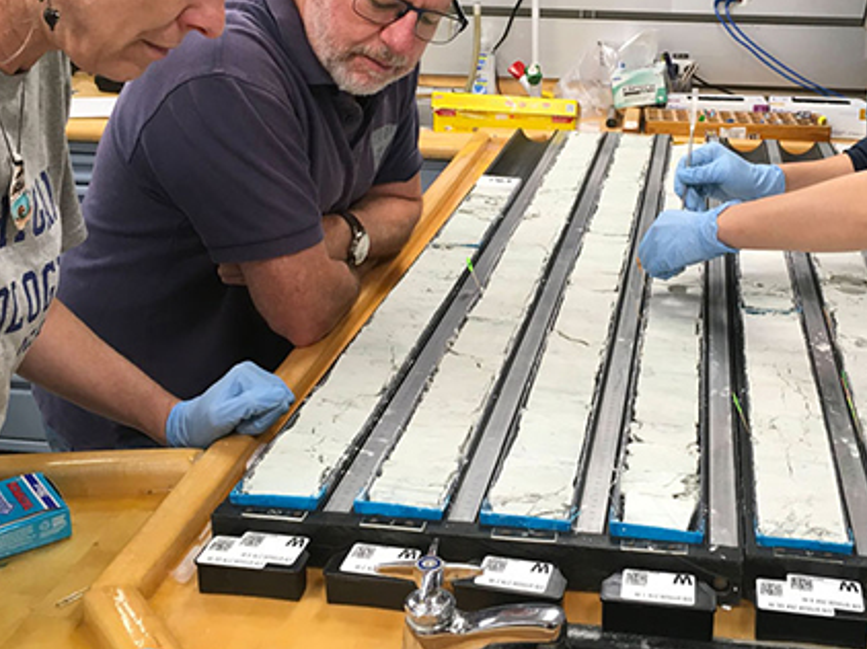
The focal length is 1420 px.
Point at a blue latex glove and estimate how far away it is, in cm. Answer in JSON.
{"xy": [229, 407], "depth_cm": 127.2}
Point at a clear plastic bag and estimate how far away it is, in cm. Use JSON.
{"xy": [590, 81], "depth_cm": 267.9}
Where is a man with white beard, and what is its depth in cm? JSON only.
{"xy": [274, 142], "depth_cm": 143.0}
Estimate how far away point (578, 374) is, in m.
1.355
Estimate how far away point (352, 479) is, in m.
1.189
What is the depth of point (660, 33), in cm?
278.2
